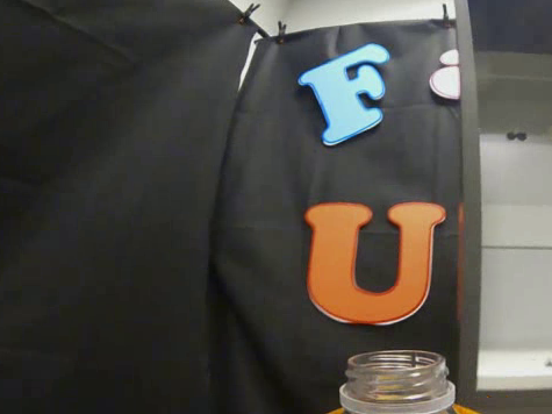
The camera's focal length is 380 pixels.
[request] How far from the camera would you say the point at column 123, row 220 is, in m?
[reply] 0.75m.
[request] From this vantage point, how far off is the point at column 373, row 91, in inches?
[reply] 34in.
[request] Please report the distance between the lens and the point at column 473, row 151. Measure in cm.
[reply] 29cm.
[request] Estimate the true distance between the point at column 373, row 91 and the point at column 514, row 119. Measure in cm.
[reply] 43cm.
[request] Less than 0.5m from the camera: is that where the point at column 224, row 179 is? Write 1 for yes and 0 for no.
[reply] 0
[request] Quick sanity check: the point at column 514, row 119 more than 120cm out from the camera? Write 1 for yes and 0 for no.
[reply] 0
